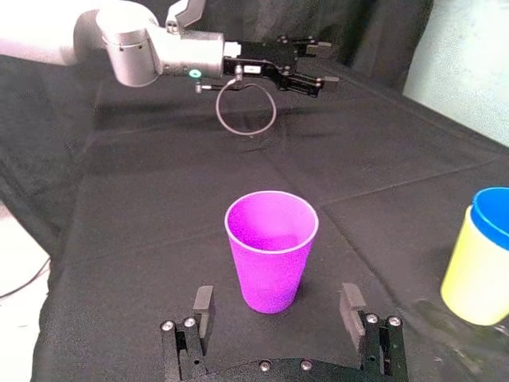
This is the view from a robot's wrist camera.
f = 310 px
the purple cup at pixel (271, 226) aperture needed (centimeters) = 5.5
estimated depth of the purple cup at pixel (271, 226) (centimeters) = 25.4
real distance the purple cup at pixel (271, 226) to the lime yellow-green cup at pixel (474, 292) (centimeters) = 15.4
